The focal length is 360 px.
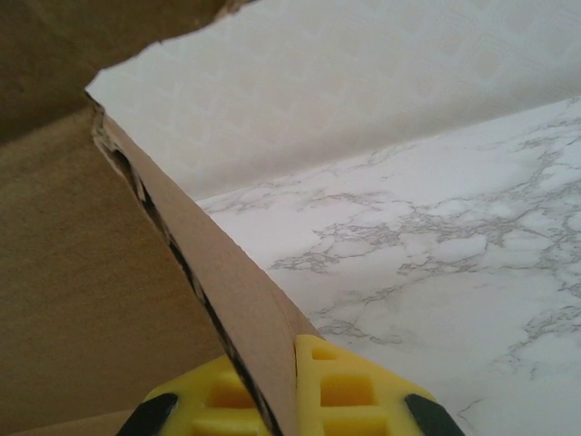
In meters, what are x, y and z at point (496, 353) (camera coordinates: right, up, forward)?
(0.113, -0.073, 0.194)

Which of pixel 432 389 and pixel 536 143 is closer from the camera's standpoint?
pixel 432 389

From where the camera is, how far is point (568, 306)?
199 mm

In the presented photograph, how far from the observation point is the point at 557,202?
0.260 metres

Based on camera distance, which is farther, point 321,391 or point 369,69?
point 369,69

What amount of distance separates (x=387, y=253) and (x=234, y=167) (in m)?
0.289

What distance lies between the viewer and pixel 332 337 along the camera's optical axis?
0.243 metres

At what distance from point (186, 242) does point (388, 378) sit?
46 millimetres

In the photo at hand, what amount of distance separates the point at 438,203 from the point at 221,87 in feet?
0.934

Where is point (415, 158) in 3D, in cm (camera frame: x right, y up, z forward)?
(13.3, 6.7, 38.0)

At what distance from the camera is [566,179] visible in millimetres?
275

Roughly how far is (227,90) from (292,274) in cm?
25.3

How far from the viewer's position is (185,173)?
0.526 meters

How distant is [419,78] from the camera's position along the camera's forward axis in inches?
15.48

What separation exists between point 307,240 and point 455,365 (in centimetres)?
17.3

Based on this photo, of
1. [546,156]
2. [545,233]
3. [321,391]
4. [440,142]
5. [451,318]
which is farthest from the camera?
[440,142]

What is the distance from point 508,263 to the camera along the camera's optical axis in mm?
235

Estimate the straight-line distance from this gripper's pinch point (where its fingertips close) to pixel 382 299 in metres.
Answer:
0.173

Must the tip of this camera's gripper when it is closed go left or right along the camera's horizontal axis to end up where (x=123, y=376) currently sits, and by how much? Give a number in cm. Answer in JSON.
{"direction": "left", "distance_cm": 7.6}

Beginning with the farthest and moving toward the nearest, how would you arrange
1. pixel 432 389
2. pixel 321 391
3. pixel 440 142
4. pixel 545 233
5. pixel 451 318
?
1. pixel 440 142
2. pixel 545 233
3. pixel 451 318
4. pixel 432 389
5. pixel 321 391

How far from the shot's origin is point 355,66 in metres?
0.395

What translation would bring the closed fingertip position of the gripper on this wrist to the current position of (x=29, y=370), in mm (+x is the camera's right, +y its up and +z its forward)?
(-118, -31, 66)

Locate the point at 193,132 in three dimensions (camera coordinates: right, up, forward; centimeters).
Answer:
(-12.9, 11.9, 47.9)

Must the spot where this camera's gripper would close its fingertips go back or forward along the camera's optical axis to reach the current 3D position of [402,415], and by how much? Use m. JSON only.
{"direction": "back", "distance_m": 0.036}

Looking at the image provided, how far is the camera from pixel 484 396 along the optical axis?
0.180 metres

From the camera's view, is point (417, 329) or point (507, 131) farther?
point (507, 131)
